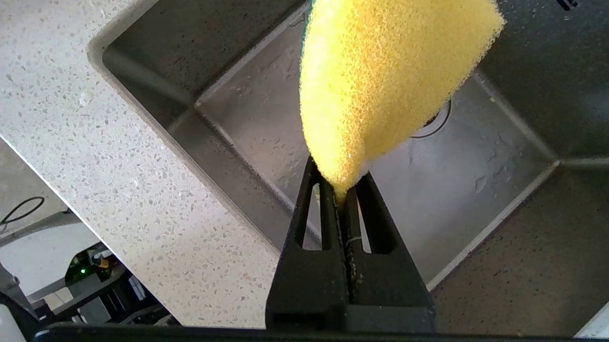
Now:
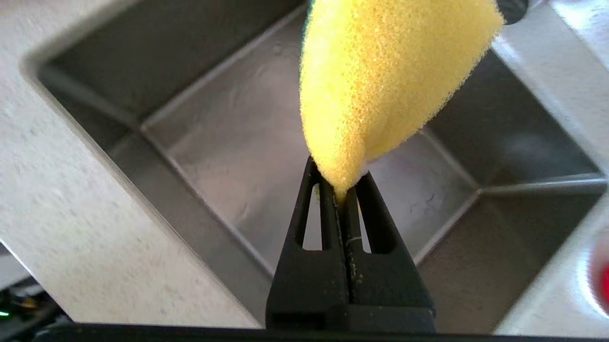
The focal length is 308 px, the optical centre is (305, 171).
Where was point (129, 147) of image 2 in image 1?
[185, 124]
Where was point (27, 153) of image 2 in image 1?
[103, 143]
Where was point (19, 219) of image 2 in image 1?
[104, 208]
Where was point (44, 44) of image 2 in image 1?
[106, 28]
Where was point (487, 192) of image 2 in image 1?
[567, 164]
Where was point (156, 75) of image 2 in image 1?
[210, 49]
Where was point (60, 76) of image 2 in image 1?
[123, 59]
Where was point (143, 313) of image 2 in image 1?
[224, 298]
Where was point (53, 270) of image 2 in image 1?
[139, 256]
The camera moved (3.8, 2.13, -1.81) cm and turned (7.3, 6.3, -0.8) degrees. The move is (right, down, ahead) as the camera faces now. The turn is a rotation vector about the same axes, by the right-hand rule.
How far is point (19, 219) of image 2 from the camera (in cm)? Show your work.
Match in image 1: (104, 208)
Lens distortion: small
With the camera's turn undone = (104, 208) rotated by (-7.3, -6.3, 0.8) degrees = (45, 250)
Disparity in y = 250 - 219 = 31 px
Pixels from centre = 250 - 171 = 79 px
Depth = (focal length * move down - pixels from centre * move ahead) / disparity = (308 * 2.13 - 79 * (-1.81)) / 31 = (656.04 - (-142.99)) / 31 = 799.03 / 31 = 25.8 cm
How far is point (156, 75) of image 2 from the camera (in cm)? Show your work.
Match in image 1: (210, 49)
Lens distortion: small
With the camera's turn undone = (210, 49) rotated by (-7.3, -6.3, 0.8) degrees = (178, 87)
Disparity in x = 178 - 156 = 22 px
Pixels from centre = 178 - 305 = -127 px
Depth = (focal length * move right - pixels from centre * move ahead) / disparity = (308 * 3.8 - (-127) * (-1.81)) / 22 = (1170.4 - 229.87) / 22 = 940.53 / 22 = 42.8 cm
